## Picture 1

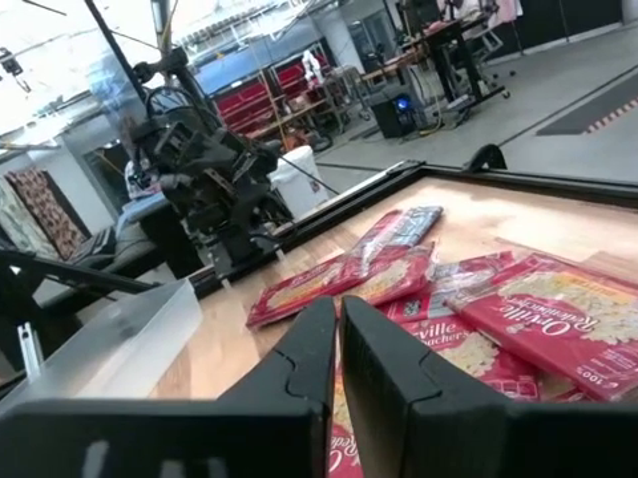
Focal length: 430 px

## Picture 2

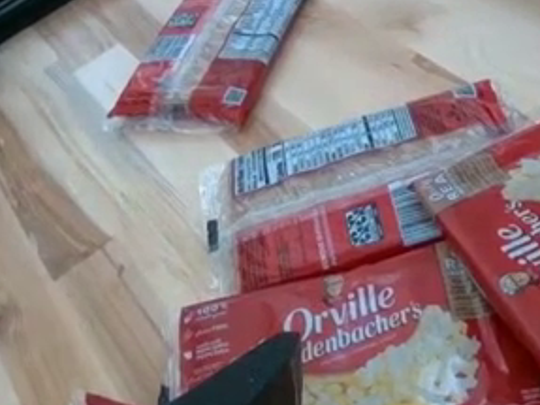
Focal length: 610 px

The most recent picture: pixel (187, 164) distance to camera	0.4 m.
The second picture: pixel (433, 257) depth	0.3 m.
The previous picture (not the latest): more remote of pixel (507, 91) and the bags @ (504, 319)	Pixel (507, 91).
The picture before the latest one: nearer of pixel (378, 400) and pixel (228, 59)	Pixel (378, 400).
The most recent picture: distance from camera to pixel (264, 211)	0.4 m.
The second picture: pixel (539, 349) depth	0.2 m.
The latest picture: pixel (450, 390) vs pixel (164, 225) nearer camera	Pixel (450, 390).
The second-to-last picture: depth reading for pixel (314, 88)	5.0 m.
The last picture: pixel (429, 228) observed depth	0.3 m.
